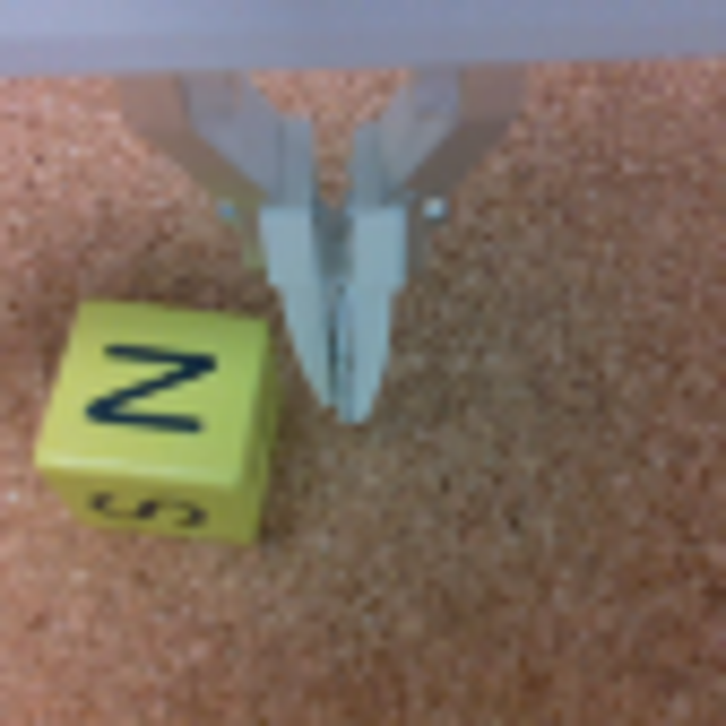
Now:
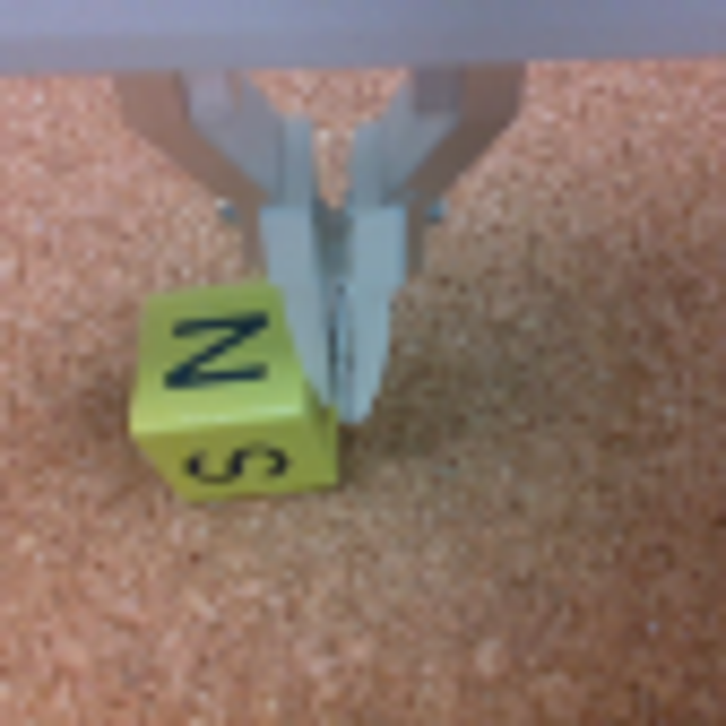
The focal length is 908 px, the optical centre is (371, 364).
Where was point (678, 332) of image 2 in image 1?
[40, 396]
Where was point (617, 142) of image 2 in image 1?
[20, 172]
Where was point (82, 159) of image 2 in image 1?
out of view
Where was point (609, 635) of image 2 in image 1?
out of view
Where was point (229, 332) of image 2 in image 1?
moved
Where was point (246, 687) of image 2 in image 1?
out of view
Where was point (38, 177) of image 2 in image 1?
out of view
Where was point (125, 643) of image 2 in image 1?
out of view
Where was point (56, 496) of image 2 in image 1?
out of view
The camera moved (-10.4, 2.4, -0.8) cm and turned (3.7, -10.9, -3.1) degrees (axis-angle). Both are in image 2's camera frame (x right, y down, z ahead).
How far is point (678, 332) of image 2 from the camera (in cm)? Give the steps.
Same point in image 1: (40, 396)
Lens distortion: small
Corrected for the turn = (40, 396) rotated by (-3.7, 10.9, 3.1) degrees = (222, 439)
Parallax in x = 222 - 678 = -456 px
Pixels from centre = 222 - 371 = -149 px
Depth = (focal length · move right - pixels from centre · move ahead) / parallax = (908 · (-10.4) - (-149) · (-0.8)) / (-456) = (-9443.2 - 119.2) / (-456) = -9562.4 / (-456) = 21.0 cm
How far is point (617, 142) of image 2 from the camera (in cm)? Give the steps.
Same point in image 1: (20, 172)
Lens distortion: small
Corrected for the turn = (20, 172) rotated by (-3.7, 10.9, 3.1) degrees = (218, 228)
Parallax in x = 218 - 617 = -399 px
Pixels from centre = 218 - 371 = -153 px
Depth = (focal length · move right - pixels from centre · move ahead) / parallax = (908 · (-10.4) - (-153) · (-0.8)) / (-399) = (-9443.2 - 122.4) / (-399) = -9565.6 / (-399) = 24.0 cm
